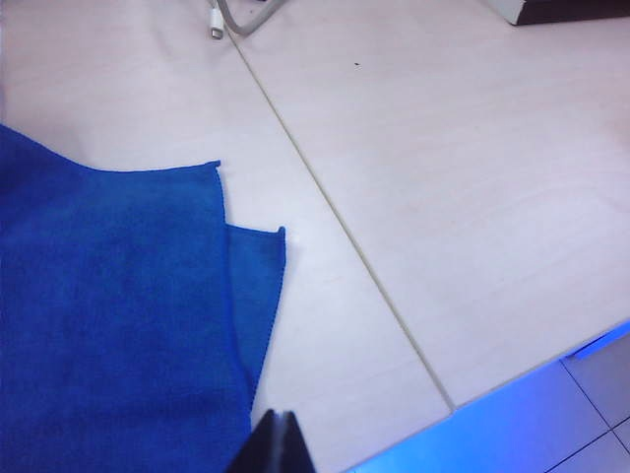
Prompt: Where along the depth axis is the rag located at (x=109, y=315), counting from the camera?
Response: 21.7 cm.

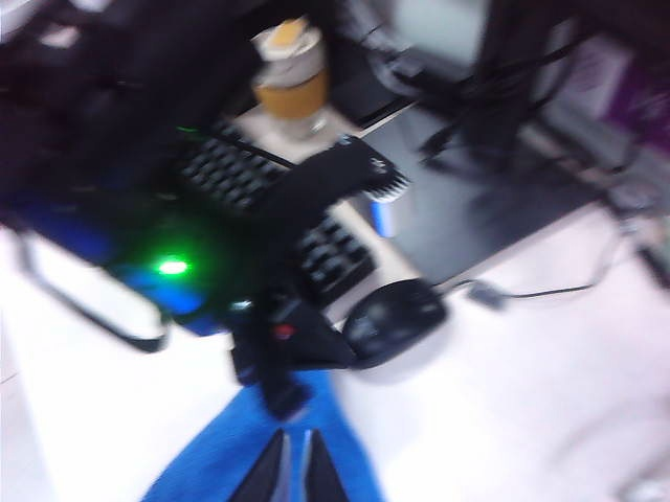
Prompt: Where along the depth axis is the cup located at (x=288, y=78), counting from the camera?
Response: 53.8 cm.

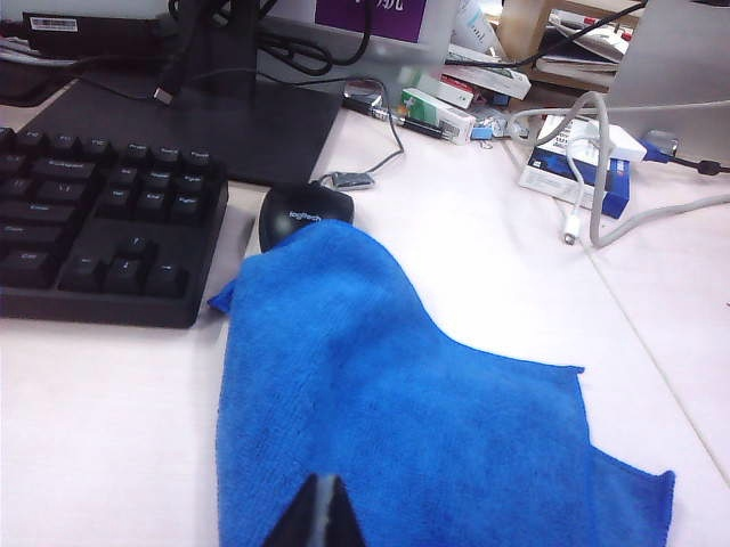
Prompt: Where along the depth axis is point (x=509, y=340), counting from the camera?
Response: 31.7 cm.

